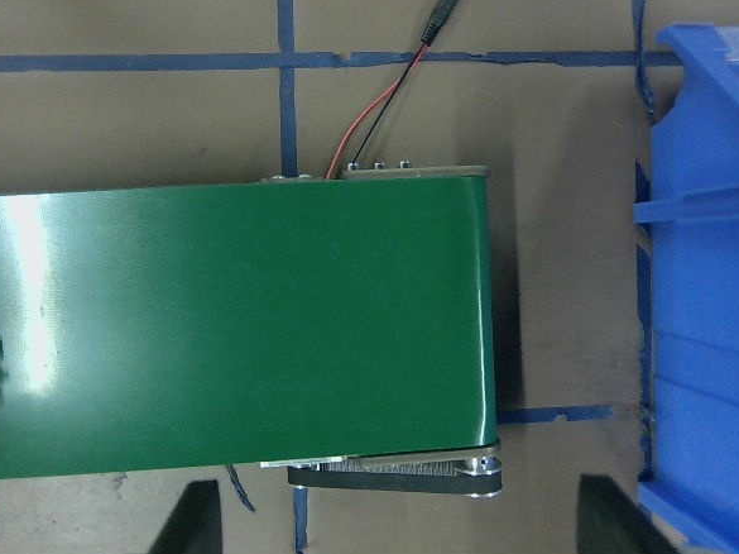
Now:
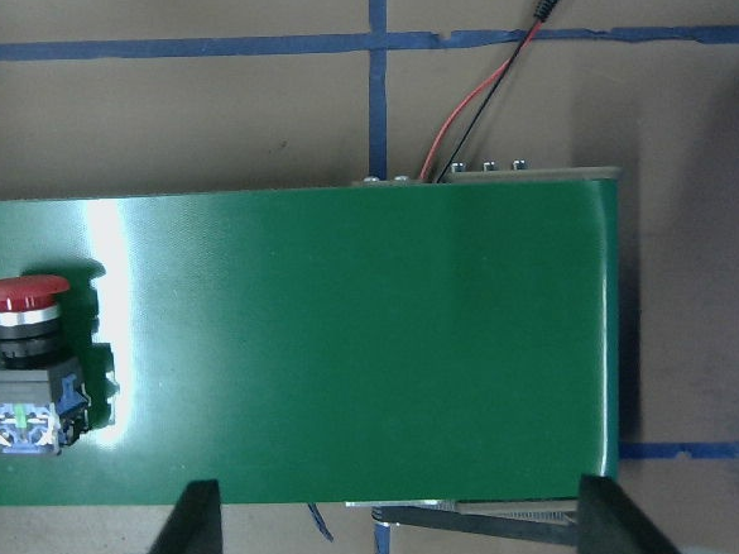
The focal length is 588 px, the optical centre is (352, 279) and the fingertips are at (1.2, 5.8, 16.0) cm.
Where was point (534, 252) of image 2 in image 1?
[419, 239]
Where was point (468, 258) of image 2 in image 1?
[362, 245]
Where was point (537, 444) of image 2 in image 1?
[426, 406]
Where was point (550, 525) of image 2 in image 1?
[441, 476]
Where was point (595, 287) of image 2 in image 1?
[471, 270]
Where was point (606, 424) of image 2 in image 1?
[484, 390]
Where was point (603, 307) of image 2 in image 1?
[477, 287]
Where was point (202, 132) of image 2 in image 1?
[124, 138]
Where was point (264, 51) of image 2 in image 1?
[184, 67]
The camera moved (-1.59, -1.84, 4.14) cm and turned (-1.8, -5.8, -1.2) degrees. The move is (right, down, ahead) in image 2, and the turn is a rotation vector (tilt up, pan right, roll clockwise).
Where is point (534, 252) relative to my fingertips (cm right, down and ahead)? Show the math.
Same point in image 1: (419, 239)
Lens distortion: small
With the camera's turn undone = (419, 239) rotated by (1.8, 5.8, 1.2) degrees = (482, 222)
Disparity in x = 482 − 534 = -52 px
Pixels from centre = 482 − 352 = 130 px
Depth = (focal length × move right − pixels from centre × move ahead) ÷ disparity = (588 × (-1.59) − 130 × 4.14) ÷ (-52) = (-934.92 − 538.2) ÷ (-52) = -1473.12 ÷ (-52) = 28.3 cm
Right of the camera = (x − centre x) × depth ÷ focal length = (534 − 352) × 28.3 ÷ 588 = 8.8 cm
Down from the camera = (y − centre y) × depth ÷ focal length = (252 − 279) × 28.3 ÷ 588 = -1.3 cm
Offset = (right, down, depth) − fingertips = (8.8, -1.3, 28.3) − (1.2, 5.8, 16.0) = (7.6, -7.1, 12.3) cm
Between the fingers? no
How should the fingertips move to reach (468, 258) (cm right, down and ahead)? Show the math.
Same point in image 1: (362, 245)
Lens distortion: small
With the camera's turn undone = (362, 245) rotated by (1.8, 5.8, 1.2) degrees = (423, 227)
Disparity in x = 423 − 468 = -45 px
Pixels from centre = 423 − 352 = 71 px
Depth = (focal length × move right − pixels from centre × move ahead) ÷ disparity = (588 × (-1.59) − 71 × 4.14) ÷ (-45) = (-934.92 − 293.94) ÷ (-45) = -1228.86 ÷ (-45) = 27.3 cm
Right of the camera = (x − centre x) × depth ÷ focal length = (468 − 352) × 27.3 ÷ 588 = 5.4 cm
Down from the camera = (y − centre y) × depth ÷ focal length = (258 − 279) × 27.3 ÷ 588 = -1.0 cm
Offset = (right, down, depth) − fingertips = (5.4, -1.0, 27.3) − (1.2, 5.8, 16.0) = (4.2, -6.8, 11.3) cm
Between the fingers? no
